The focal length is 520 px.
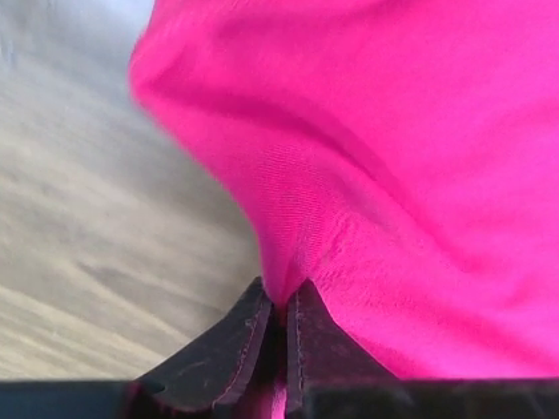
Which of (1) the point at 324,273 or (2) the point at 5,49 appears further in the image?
(1) the point at 324,273

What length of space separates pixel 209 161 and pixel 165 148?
0.013 m

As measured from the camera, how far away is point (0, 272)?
6.95 inches

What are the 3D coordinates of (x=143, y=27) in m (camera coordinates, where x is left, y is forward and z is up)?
(0.034, 0.132, 0.045)

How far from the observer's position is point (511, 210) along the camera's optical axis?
157 millimetres

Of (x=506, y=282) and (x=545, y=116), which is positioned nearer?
(x=545, y=116)

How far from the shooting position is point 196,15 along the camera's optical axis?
12.8 cm

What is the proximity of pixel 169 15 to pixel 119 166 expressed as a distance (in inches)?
1.85

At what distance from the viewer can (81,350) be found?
0.637 ft

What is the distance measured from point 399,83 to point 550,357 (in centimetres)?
11.7

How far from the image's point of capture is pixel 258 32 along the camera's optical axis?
0.435ft

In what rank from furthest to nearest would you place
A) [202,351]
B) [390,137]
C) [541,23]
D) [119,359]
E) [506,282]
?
[119,359], [506,282], [390,137], [541,23], [202,351]

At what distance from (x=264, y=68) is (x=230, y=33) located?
12mm

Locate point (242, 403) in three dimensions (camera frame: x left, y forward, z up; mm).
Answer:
(5, 73, -28)

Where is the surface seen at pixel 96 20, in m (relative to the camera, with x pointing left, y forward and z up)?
(0.045, 0.132, 0.047)

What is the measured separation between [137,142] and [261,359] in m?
0.078

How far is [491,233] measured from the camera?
0.530 feet

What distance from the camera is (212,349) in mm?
92

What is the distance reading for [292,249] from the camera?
6.24 inches

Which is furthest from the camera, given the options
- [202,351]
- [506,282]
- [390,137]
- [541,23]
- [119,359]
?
[119,359]

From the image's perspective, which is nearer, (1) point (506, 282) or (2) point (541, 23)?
(2) point (541, 23)

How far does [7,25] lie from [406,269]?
0.433ft

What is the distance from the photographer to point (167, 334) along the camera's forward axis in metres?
0.187
